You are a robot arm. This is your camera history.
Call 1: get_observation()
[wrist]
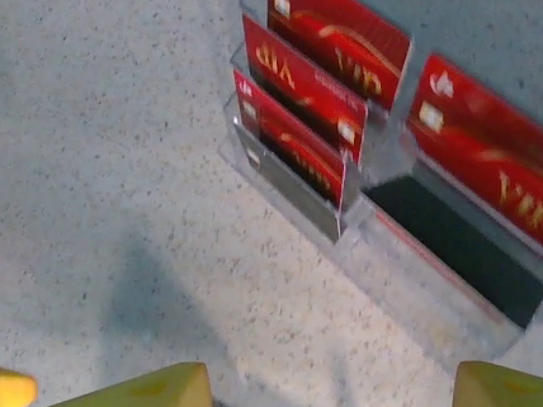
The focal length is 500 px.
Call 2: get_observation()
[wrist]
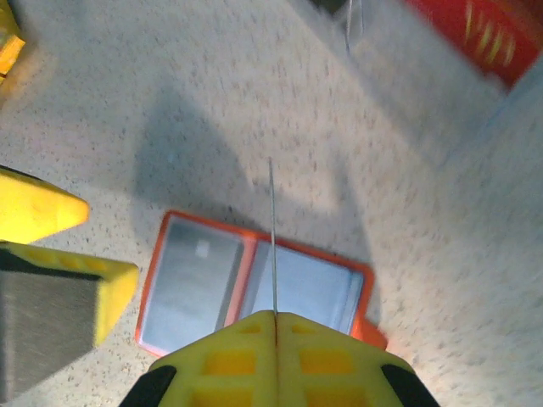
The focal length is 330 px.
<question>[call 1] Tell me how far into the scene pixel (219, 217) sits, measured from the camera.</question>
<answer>Approximately 34.6 cm.</answer>
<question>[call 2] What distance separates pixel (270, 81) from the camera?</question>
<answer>Approximately 23.8 cm.</answer>
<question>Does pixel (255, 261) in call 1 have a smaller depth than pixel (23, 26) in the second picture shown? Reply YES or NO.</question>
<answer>YES.</answer>
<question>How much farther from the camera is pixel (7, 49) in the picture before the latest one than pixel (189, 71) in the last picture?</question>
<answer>19.3 cm.</answer>
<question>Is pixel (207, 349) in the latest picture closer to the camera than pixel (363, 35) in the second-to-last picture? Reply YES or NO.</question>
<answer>YES.</answer>
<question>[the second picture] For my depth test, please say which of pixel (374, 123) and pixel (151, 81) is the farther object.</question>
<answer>Pixel (151, 81).</answer>
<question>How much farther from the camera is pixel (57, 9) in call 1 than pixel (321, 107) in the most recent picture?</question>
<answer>22.6 cm.</answer>
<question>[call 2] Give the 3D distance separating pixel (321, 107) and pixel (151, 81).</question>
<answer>Approximately 16.1 cm.</answer>
